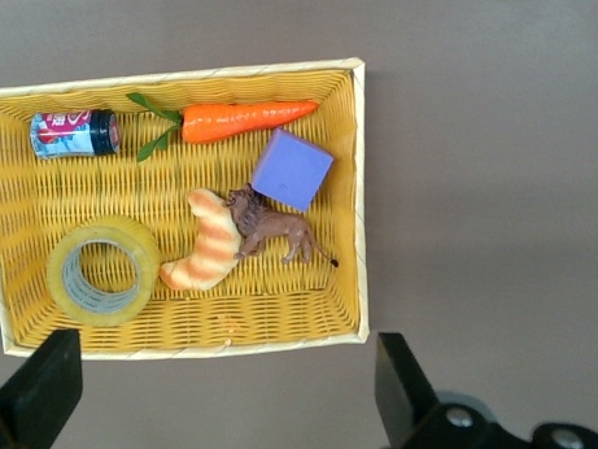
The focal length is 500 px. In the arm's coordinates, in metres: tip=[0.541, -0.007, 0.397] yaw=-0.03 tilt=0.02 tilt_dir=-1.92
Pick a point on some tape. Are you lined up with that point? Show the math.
Tape: at (91, 305)
Going straight down, the gripper lands at: (254, 176)
Error right in the image: about -0.180 m
Error up in the image: about -0.144 m
Image right, in the arm's axes = (cos(yaw), sin(yaw)) = (cos(-0.03), sin(-0.03)) = (1.000, -0.030)
Image up, in the arm's axes = (-sin(yaw), cos(yaw)) = (0.030, 1.000)
Move = error right * image right + error up * image up = -0.180 * (1.000, -0.030) + (-0.144) * (0.030, 1.000) = (-0.184, -0.139) m
Goal = tip + move = (0.541, -0.007) + (-0.184, -0.139) = (0.357, -0.146) m
Distance to move = sqrt((-0.184)^2 + (-0.139)^2) = 0.231 m
Lined up (within 0.02 m)? 0.231 >= 0.02, so no
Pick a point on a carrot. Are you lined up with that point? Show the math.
Carrot: at (206, 121)
Going straight down, the gripper lands at: (254, 176)
Error right in the image: about -0.049 m
Error up in the image: about 0.054 m
Image right, in the arm's axes = (cos(yaw), sin(yaw)) = (cos(-0.03), sin(-0.03)) = (1.000, -0.030)
Image up, in the arm's axes = (-sin(yaw), cos(yaw)) = (0.030, 1.000)
Move = error right * image right + error up * image up = -0.049 * (1.000, -0.030) + 0.054 * (0.030, 1.000) = (-0.047, 0.055) m
Goal = tip + move = (0.541, -0.007) + (-0.047, 0.055) = (0.494, 0.048) m
Distance to move = sqrt((-0.047)^2 + 0.055^2) = 0.072 m
Lined up (within 0.02 m)? 0.072 >= 0.02, so no
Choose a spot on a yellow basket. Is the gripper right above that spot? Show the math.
Yellow basket: at (270, 305)
Going straight down, the gripper lands at: (254, 176)
Error right in the image: about 0.015 m
Error up in the image: about -0.156 m
Image right, in the arm's axes = (cos(yaw), sin(yaw)) = (cos(-0.03), sin(-0.03)) = (1.000, -0.030)
Image up, in the arm's axes = (-sin(yaw), cos(yaw)) = (0.030, 1.000)
Move = error right * image right + error up * image up = 0.015 * (1.000, -0.030) + (-0.156) * (0.030, 1.000) = (0.010, -0.156) m
Goal = tip + move = (0.541, -0.007) + (0.010, -0.156) = (0.551, -0.163) m
Distance to move = sqrt(0.010^2 + (-0.156)^2) = 0.156 m
Lined up (within 0.02 m)? 0.156 >= 0.02, so no
